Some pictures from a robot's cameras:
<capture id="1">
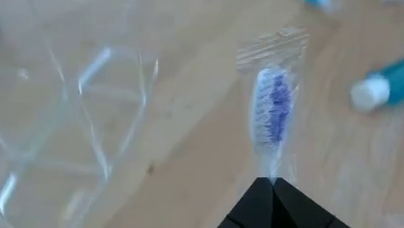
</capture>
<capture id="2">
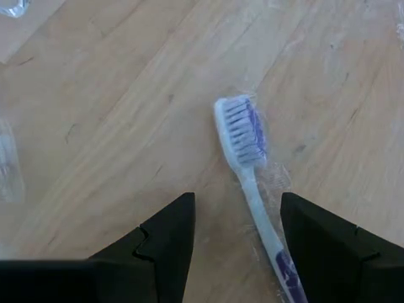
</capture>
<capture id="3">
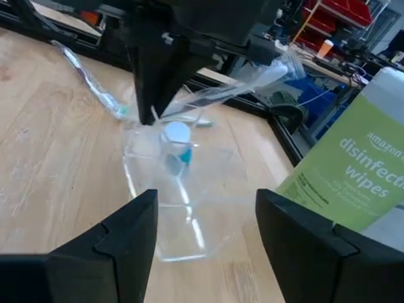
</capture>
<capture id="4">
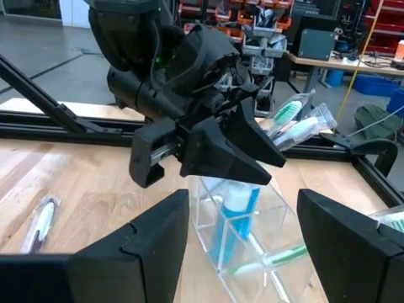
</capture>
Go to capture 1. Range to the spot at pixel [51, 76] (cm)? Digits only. 27.1
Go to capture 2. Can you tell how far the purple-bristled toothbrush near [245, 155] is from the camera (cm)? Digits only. 11.1
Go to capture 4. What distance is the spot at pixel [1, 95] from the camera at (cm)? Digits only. 273.2
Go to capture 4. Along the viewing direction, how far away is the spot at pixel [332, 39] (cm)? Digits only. 186.5
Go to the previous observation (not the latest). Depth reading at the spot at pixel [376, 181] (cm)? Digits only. 27.6
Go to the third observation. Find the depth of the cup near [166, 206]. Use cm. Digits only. 30.2
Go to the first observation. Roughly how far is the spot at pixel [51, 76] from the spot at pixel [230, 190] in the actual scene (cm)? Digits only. 17.4
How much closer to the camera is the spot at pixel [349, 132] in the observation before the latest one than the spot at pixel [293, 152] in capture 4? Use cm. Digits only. 20.9
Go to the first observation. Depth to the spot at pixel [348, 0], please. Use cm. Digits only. 36.5
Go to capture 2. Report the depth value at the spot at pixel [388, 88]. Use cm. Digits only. 12.9
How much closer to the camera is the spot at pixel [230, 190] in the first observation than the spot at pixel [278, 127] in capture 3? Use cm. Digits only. 39.6
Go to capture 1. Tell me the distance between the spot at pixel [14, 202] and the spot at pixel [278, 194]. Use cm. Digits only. 17.4
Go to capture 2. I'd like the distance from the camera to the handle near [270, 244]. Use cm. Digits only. 11.0
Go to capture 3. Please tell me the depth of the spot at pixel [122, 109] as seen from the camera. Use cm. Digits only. 39.1
